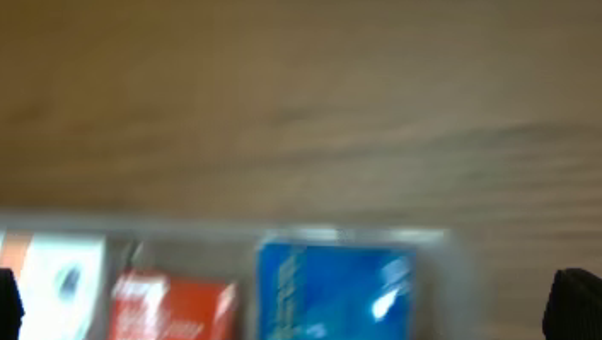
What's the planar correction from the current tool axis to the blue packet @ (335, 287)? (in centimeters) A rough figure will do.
3 cm to the right, then 14 cm down
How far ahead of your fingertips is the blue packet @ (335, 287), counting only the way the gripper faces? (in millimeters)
about 155 mm
